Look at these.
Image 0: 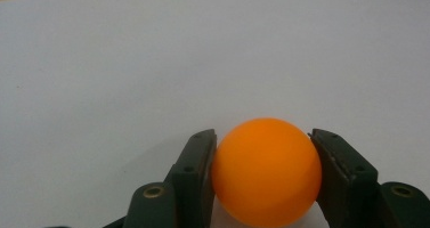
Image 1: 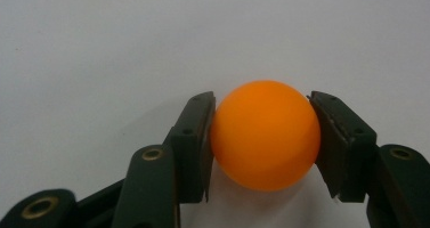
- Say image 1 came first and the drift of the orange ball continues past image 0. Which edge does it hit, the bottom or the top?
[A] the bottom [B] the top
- [A]
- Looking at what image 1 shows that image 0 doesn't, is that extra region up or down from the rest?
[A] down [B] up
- [A]
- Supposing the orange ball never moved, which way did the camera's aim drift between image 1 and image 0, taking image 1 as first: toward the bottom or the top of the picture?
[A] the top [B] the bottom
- [A]
